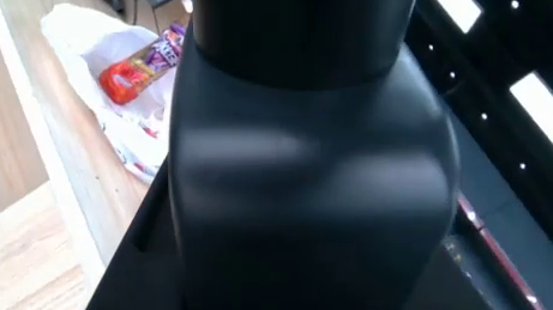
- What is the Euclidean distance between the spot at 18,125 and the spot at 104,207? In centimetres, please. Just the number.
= 87.7
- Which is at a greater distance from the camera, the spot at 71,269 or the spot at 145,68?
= spot at 145,68
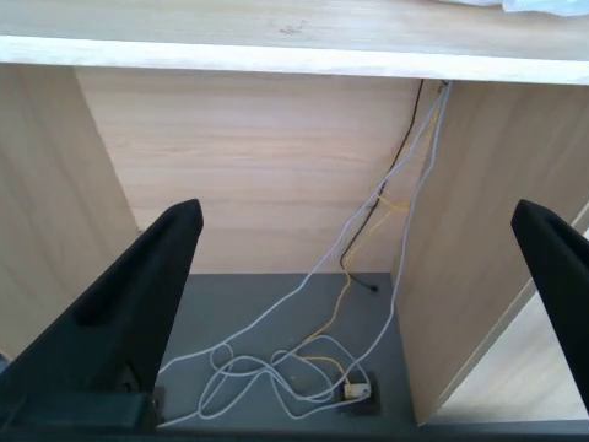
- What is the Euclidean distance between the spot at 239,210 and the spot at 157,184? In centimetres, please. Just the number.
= 22.0
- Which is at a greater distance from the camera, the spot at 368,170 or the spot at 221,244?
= spot at 221,244
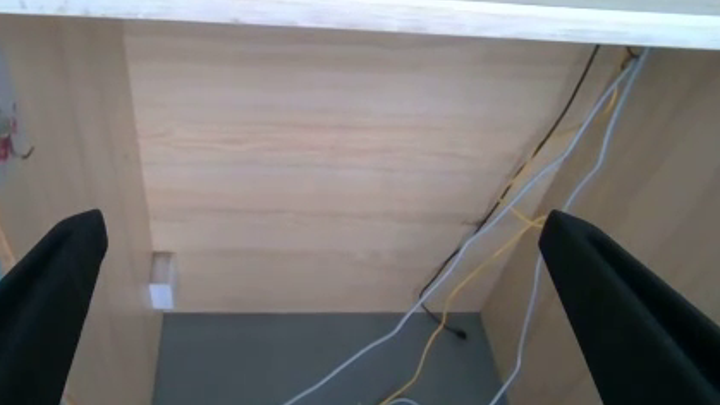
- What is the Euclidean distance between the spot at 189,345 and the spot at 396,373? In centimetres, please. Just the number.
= 46.3
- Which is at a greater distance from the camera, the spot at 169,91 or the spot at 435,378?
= spot at 435,378
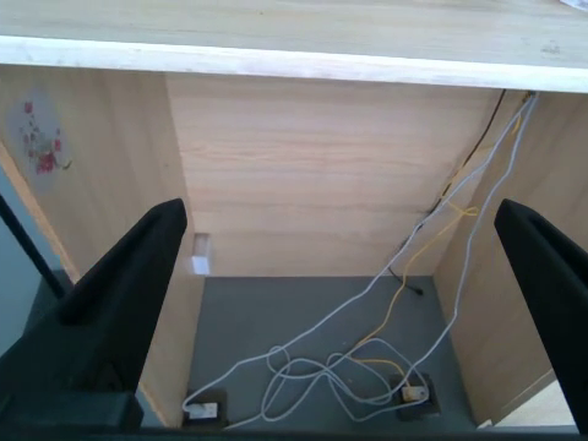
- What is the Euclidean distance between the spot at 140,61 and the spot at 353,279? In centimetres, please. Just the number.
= 118.1
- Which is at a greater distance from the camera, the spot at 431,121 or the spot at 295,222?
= spot at 295,222
